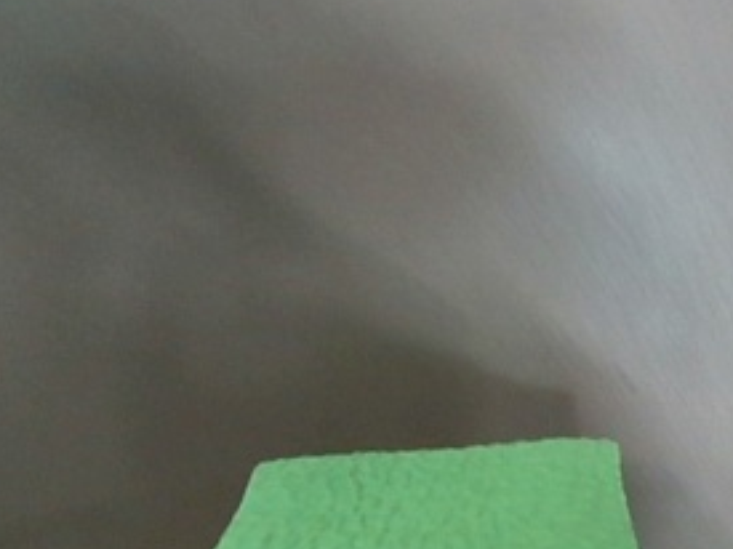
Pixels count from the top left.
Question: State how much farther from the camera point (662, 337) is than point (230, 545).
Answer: 3.9 cm

